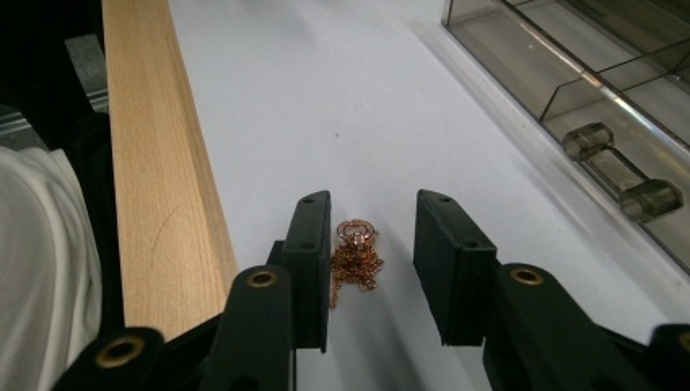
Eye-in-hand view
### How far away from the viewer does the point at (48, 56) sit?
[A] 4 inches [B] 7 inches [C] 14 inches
[C]

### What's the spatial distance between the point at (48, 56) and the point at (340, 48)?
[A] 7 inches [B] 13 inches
[B]

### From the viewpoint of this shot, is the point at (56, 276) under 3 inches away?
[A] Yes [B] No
[B]

